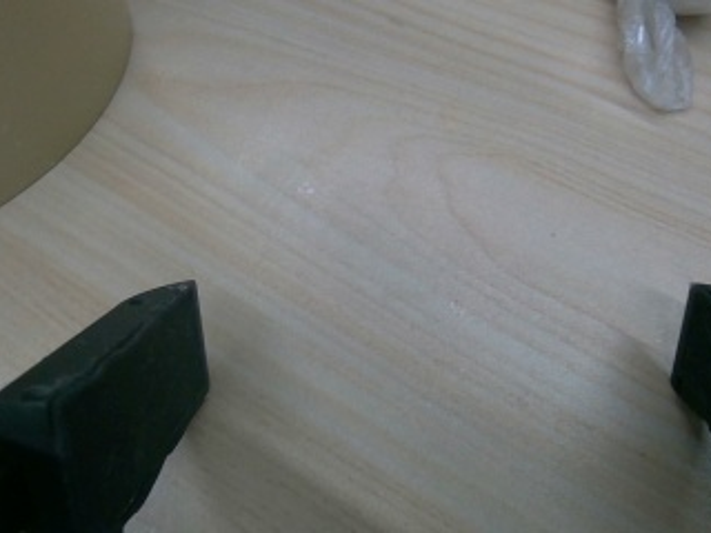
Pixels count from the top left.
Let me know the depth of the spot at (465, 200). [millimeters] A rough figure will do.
115 mm

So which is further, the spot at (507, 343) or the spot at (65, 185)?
The spot at (65, 185)

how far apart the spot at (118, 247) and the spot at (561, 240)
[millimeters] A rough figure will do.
102 mm

